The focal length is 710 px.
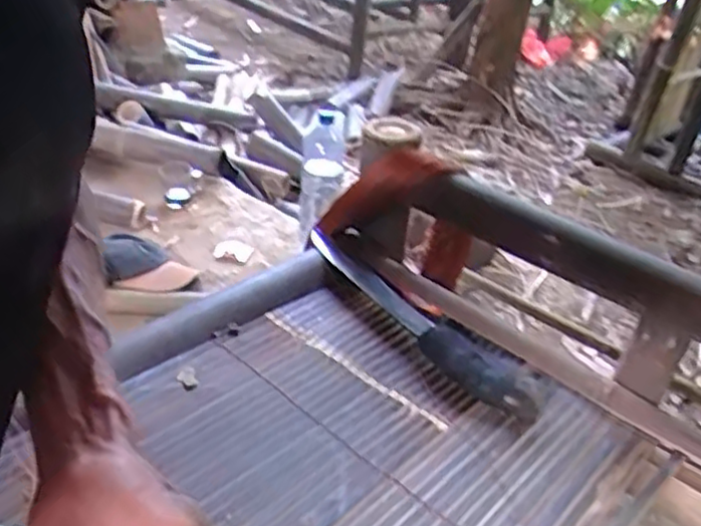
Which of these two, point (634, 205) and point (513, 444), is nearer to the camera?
point (513, 444)

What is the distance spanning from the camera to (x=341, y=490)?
0.59m

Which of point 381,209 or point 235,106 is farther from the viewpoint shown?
point 235,106

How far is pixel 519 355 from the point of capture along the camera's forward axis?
0.77 m

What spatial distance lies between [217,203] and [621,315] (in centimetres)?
103.0

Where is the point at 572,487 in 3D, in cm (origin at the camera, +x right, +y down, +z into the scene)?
(19.6, 19.8, 62.6)

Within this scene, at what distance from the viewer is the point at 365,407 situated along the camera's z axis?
0.69 meters

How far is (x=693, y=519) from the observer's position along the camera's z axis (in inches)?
29.39

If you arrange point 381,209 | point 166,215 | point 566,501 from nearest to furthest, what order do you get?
point 566,501, point 381,209, point 166,215

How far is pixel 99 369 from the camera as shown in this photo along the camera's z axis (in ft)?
1.20

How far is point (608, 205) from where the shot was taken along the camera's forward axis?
2.57 m

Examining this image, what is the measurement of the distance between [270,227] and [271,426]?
0.96 m

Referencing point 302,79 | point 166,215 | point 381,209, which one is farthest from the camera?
point 302,79

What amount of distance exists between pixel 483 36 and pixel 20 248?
256.7 centimetres

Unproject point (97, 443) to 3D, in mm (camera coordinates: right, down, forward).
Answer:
(-120, 85, 336)

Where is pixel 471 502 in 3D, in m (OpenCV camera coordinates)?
(0.100, 0.197, 0.585)

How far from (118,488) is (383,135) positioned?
1.956ft

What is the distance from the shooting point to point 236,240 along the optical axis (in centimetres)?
150.9

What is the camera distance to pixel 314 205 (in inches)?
54.58

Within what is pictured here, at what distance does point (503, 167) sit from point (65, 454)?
2.26m

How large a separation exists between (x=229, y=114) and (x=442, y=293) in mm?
1559

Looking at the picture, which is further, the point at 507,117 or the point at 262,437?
the point at 507,117

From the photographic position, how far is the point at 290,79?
2852 millimetres
